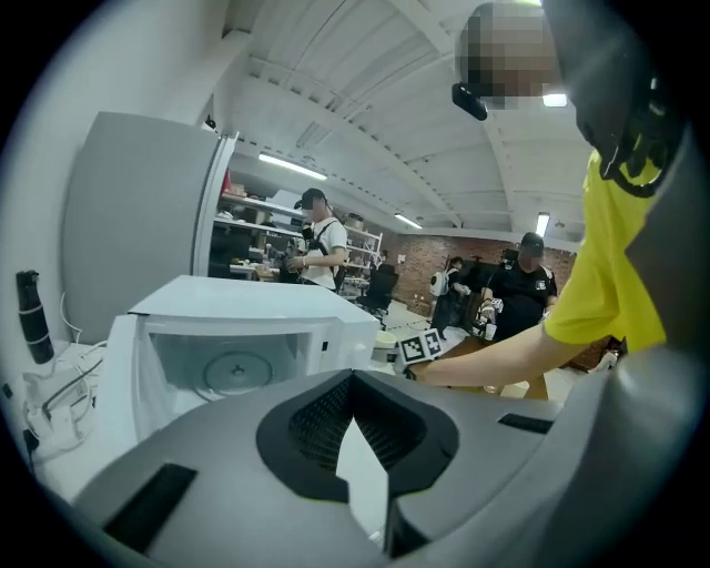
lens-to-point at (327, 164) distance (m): 2.95
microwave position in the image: (256, 306)
